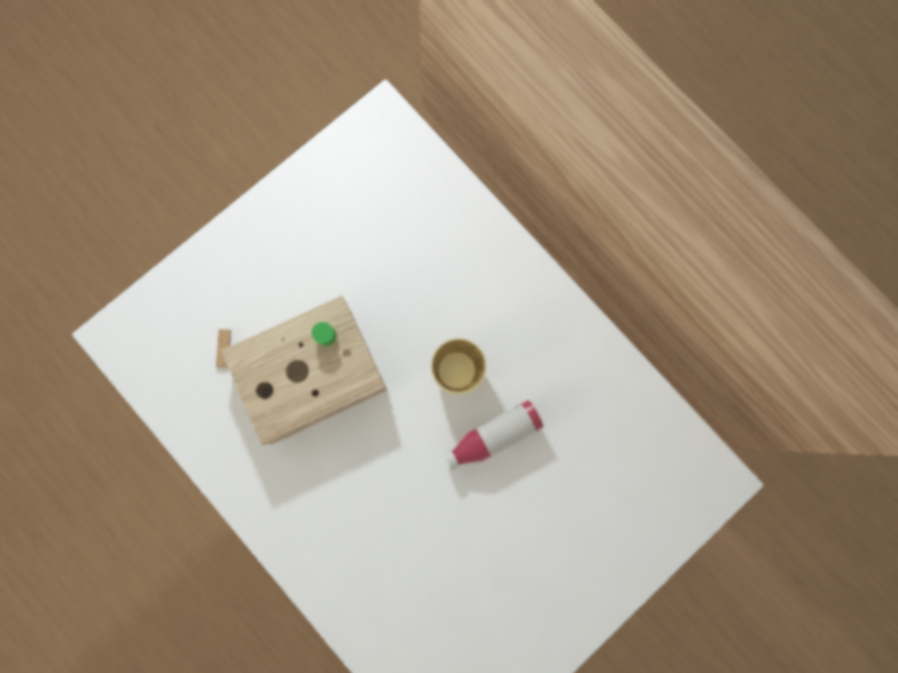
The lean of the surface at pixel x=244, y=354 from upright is 90°.
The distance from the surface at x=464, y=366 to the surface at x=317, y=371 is 234 millimeters.
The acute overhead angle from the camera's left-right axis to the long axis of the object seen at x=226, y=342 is 89°.
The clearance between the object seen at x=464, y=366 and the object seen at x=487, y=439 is 55 millimeters.
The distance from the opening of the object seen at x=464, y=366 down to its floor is 72 millimeters.
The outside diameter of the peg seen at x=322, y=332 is 33 millimeters.
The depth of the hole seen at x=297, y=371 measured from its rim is 31 millimeters.
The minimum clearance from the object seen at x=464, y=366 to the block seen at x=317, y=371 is 73 millimeters.
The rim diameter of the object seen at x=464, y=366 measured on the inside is 80 millimeters.
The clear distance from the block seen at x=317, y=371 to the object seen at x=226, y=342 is 8 millimeters.
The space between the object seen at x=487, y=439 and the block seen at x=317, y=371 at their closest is 133 millimeters.
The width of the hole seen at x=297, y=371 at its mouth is 36 millimeters.
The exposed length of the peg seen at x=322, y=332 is 35 millimeters.
